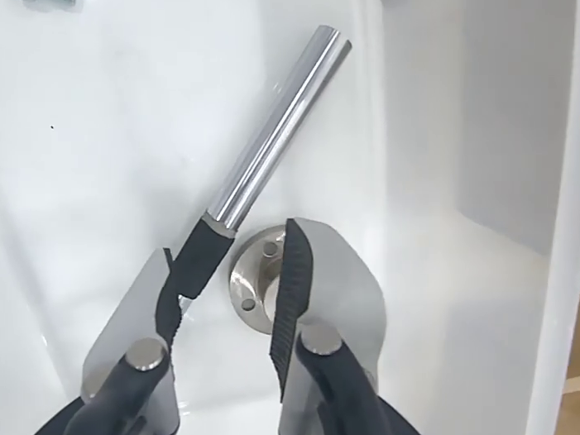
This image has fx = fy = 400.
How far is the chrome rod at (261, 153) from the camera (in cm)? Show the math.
True size ≈ 9.5 cm
Endpoints: (218, 223), (338, 30)
Size in pixels = √((338 − 218)² + (223 − 30)²) = 227 px
Distance from the camera = focal length × true size / size in pixels = 400 × 9.5 / 227 = 16.7 cm
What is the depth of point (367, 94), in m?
0.175
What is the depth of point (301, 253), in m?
0.113
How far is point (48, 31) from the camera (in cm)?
15.0
